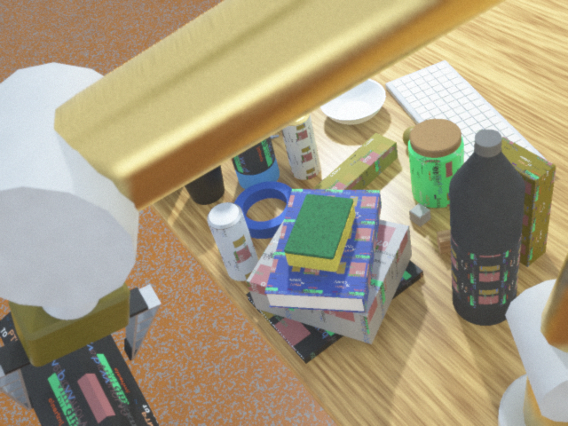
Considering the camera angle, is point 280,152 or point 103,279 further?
point 280,152

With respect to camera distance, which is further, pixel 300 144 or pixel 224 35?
pixel 300 144

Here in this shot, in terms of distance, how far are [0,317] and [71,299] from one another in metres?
2.162

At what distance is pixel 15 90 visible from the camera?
1.389ft

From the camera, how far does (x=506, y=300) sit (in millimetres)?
955

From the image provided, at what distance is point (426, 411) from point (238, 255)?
35.4cm

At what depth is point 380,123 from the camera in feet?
4.326

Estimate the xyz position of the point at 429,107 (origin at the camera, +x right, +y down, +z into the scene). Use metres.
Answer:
(0.265, -0.192, 1.297)

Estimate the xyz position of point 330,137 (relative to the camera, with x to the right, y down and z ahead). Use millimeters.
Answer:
(87, -141, 1320)

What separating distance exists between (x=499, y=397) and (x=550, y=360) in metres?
0.240

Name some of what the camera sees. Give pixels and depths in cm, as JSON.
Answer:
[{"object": "jar", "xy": [434, 160], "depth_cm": 107.2}, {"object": "box", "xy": [362, 165], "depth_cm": 119.8}, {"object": "bottle", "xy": [485, 232], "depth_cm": 84.7}, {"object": "book", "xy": [351, 268], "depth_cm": 95.7}]

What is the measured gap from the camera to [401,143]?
1272 millimetres

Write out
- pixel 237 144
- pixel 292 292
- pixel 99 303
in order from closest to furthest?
1. pixel 237 144
2. pixel 99 303
3. pixel 292 292

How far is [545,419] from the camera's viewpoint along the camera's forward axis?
2.591 feet

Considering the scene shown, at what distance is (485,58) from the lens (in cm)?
139.2

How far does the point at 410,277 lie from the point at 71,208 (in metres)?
0.749

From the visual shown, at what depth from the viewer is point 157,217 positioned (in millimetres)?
2587

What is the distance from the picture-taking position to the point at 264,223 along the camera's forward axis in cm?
116.9
